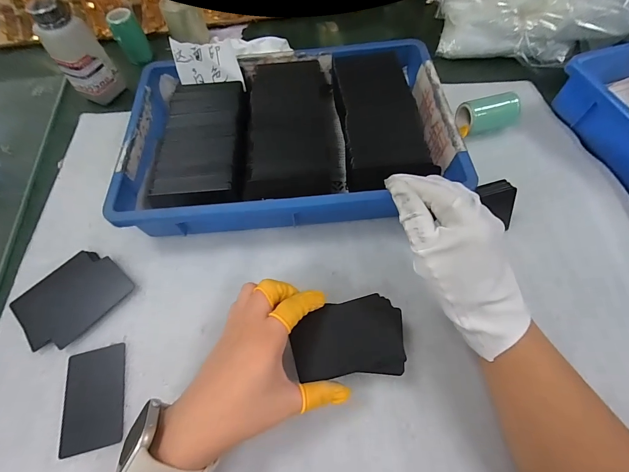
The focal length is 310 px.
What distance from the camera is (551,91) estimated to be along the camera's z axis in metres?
0.42

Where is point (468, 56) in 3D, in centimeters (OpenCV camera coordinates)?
(23.4, -27.3, 46.5)

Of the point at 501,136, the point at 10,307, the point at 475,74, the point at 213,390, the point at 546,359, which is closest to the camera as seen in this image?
the point at 213,390

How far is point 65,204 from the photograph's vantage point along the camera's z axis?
1.284 feet

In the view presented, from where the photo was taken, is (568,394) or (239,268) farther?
(239,268)

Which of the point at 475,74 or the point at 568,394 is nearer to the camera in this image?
the point at 568,394

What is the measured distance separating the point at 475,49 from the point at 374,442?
0.53m

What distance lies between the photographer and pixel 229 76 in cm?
39.2

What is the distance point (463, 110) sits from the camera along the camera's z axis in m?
0.39

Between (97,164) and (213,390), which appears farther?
(97,164)

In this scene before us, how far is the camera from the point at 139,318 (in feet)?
1.02

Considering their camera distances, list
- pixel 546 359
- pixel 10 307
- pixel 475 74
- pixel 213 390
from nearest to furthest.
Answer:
pixel 213 390 < pixel 546 359 < pixel 10 307 < pixel 475 74

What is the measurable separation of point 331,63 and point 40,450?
51.0cm

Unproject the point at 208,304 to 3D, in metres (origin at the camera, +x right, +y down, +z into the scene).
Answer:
(-0.108, 0.070, 0.312)

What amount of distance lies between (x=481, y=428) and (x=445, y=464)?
0.135ft

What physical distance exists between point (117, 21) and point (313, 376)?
21.55 inches

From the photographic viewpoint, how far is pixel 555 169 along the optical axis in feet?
1.18

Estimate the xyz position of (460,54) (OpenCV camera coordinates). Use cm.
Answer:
(22.1, -27.5, 46.3)

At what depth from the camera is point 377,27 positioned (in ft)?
1.74

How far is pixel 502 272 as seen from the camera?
0.738 feet

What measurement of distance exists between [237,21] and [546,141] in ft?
1.70

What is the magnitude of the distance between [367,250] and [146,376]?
0.25 meters

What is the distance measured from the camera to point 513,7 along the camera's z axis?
1.339 ft
